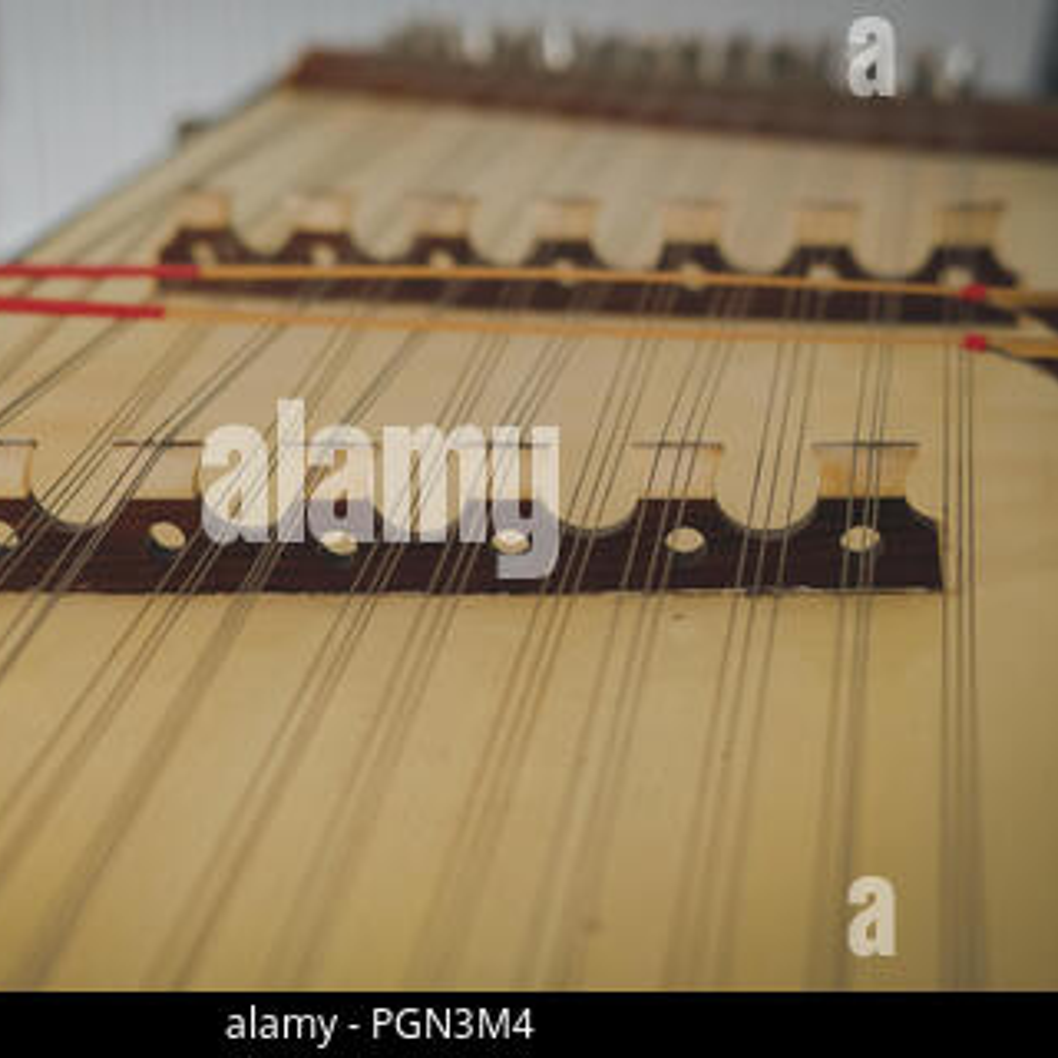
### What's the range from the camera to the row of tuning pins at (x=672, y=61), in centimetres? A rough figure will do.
78cm

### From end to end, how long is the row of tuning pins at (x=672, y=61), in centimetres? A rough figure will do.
21cm

